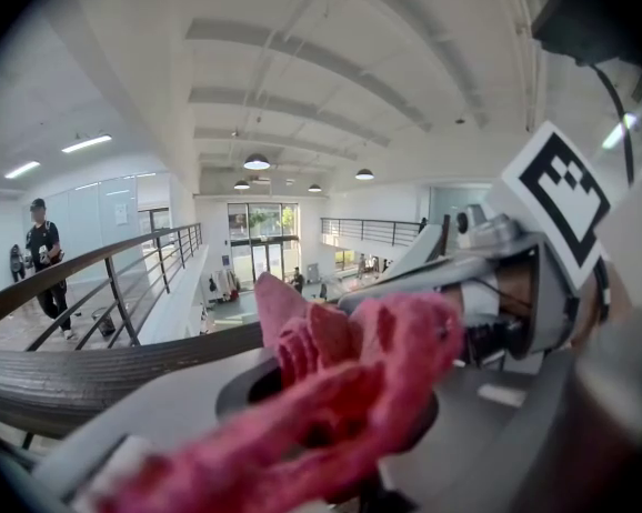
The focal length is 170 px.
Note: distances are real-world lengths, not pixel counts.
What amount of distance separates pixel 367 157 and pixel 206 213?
644.7 cm

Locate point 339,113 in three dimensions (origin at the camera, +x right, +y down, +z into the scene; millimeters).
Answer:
(448, -3442, 3283)

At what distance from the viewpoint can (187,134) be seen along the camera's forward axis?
2464 mm

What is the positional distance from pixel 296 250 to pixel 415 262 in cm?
623.2

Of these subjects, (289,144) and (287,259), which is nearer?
(289,144)

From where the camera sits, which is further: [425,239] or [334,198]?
[334,198]

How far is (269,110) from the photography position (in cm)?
269.3

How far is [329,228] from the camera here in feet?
26.36

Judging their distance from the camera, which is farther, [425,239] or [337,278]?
[337,278]

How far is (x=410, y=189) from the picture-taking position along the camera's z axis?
452.6cm

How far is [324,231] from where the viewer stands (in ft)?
27.48

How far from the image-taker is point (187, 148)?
270.5 centimetres

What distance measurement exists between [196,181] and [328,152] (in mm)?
4546

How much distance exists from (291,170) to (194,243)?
471.1cm

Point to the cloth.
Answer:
[350,382]

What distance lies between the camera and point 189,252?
12.175ft

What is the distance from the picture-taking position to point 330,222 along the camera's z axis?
7887 millimetres

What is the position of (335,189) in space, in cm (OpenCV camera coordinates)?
(66.5, -297.6, 705.9)
